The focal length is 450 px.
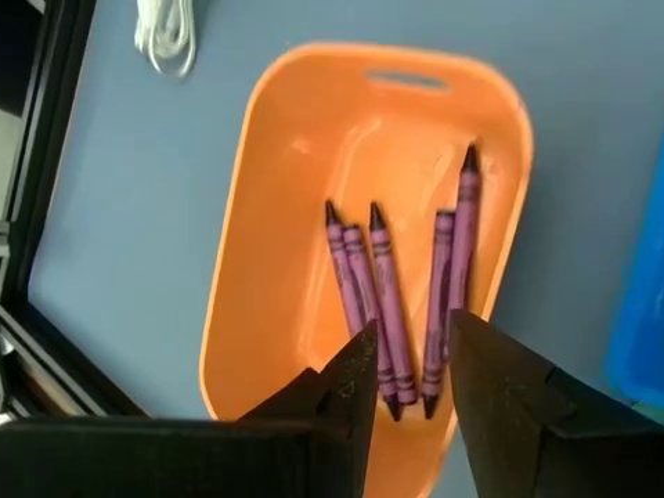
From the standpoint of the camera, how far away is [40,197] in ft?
1.109

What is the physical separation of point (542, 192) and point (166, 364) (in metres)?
0.239

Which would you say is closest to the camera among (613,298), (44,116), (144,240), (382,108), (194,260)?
(613,298)

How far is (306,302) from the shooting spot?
0.222m

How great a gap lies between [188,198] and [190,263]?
39 mm

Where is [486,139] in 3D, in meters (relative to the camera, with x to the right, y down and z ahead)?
(0.061, -0.044, 0.174)

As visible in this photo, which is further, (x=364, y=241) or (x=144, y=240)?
(x=144, y=240)

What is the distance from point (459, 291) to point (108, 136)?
25.4 cm

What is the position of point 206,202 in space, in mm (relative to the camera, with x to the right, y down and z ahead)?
(-72, -27, 265)

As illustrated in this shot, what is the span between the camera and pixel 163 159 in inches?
11.07

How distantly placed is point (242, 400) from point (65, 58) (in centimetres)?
26.8

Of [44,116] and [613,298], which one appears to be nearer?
[613,298]

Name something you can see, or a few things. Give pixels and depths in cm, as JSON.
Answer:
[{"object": "orange tray", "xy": [257, 263], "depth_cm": 19.4}]

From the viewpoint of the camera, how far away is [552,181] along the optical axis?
171 millimetres

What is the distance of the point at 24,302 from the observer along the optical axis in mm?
360

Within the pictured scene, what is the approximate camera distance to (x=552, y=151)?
0.171m

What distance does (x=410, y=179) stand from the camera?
197mm

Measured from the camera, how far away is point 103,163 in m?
0.310
